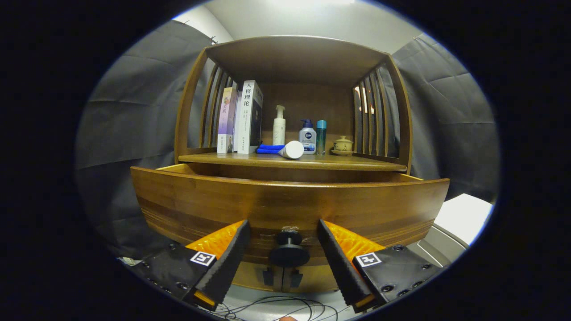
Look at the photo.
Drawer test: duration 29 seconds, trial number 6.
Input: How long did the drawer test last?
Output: The drawer test lasted 29 seconds.
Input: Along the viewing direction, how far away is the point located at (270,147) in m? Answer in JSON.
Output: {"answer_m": 0.443}
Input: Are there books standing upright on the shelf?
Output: Yes, on the left side.
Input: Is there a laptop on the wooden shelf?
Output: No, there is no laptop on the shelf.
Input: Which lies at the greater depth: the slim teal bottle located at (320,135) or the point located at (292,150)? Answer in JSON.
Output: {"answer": "slim teal bottle"}
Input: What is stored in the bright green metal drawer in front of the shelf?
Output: The drawer is brown and wooden rather than bright green metal, and its contents can't be seen.
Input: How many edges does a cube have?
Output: A cube has 12 edges.
